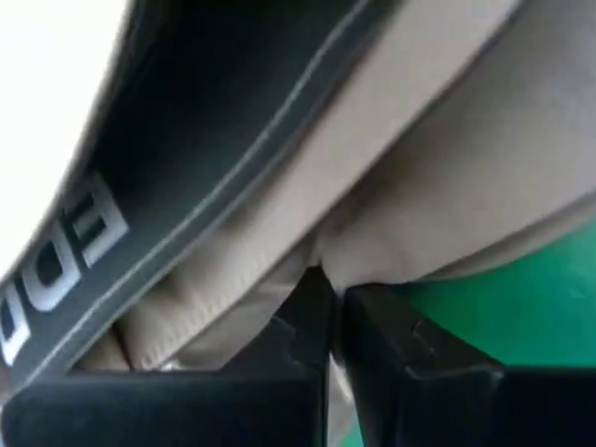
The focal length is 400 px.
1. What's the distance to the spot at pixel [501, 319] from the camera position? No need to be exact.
0.10 meters
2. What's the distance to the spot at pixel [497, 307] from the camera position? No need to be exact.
0.10 meters
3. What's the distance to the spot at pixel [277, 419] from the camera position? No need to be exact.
0.03 meters
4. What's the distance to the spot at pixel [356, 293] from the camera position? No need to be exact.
0.09 meters
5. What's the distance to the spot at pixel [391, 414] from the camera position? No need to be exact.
0.07 meters
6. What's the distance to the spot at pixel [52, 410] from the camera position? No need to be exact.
0.03 meters
